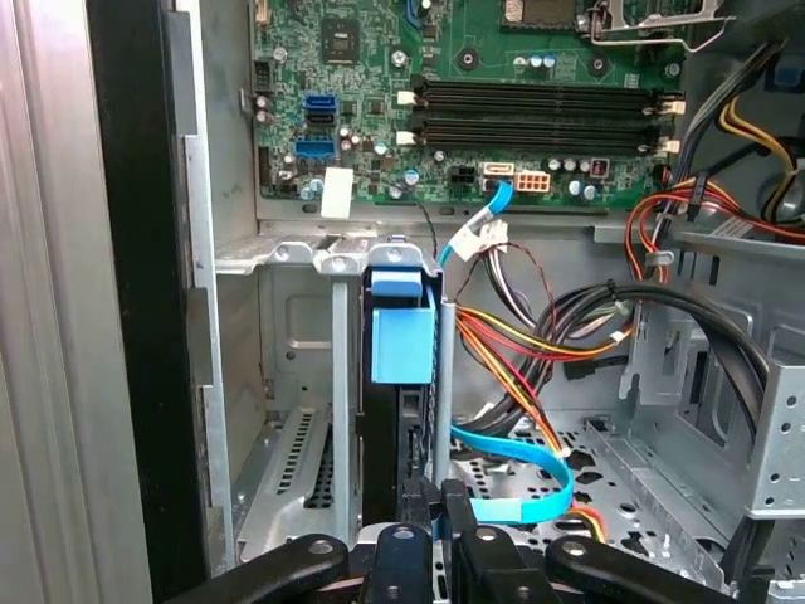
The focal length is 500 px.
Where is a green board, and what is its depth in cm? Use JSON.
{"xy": [367, 82], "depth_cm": 27.9}
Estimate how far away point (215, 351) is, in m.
0.158
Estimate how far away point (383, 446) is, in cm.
18.2
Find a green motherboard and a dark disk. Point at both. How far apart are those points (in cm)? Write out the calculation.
Green motherboard: pixel (409, 93), depth ≈ 26.3 cm
Dark disk: pixel (468, 59), depth ≈ 27.9 cm
Gap across the image ≈ 4.3 cm
Depth gap = 27.9 − 26.3 = 1.6 cm
Total distance = √(gap across the image² + depth gap²) = √(4.3² + 1.6²) = 4.6 cm
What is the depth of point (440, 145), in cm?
28.3
